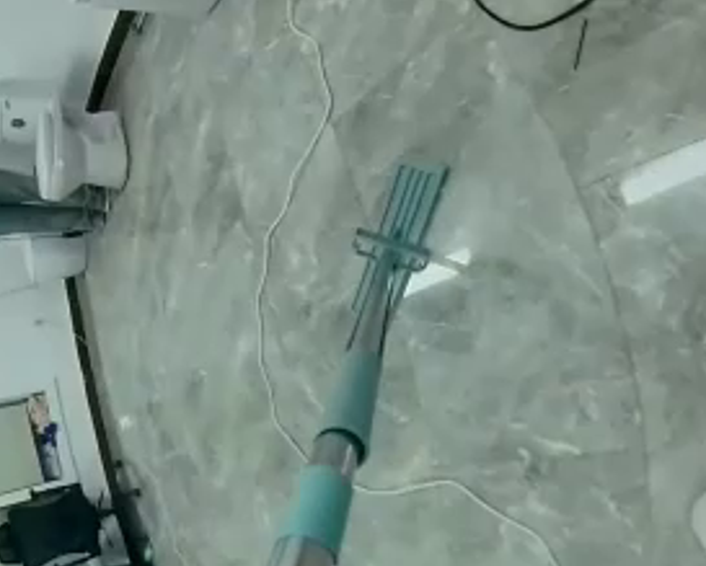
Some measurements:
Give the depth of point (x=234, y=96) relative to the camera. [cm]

It's about 123.9 cm away.

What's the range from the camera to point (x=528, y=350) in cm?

Close to 66.2 cm.

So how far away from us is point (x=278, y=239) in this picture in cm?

Maybe 110.0 cm.

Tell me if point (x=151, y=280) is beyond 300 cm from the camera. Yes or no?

no

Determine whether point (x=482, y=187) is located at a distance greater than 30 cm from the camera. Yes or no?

yes

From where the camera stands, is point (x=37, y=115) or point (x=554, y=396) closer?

That's point (x=554, y=396).

